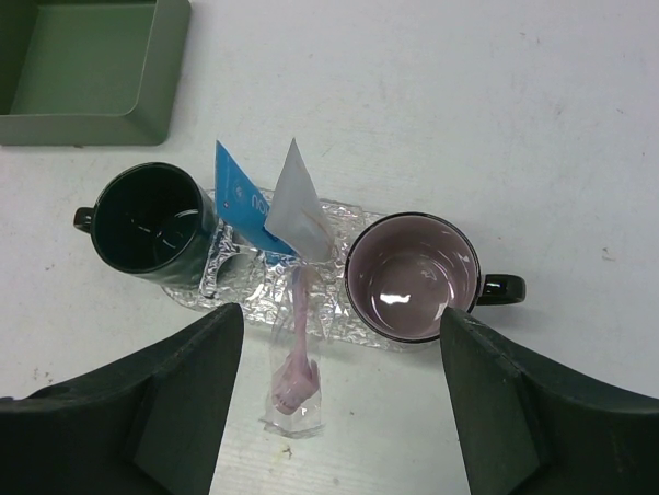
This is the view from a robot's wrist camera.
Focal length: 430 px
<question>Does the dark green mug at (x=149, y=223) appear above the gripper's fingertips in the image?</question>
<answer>Yes.</answer>
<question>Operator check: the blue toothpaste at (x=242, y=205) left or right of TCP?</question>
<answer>Easy: left.</answer>
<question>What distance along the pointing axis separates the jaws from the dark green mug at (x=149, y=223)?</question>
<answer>189 millimeters more.</answer>
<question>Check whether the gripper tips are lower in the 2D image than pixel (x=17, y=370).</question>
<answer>No.</answer>
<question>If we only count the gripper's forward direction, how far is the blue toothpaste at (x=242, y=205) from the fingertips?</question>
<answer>Estimated 114 millimeters.</answer>
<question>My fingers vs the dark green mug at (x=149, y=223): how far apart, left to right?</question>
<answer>About 173 millimeters left, I think.</answer>
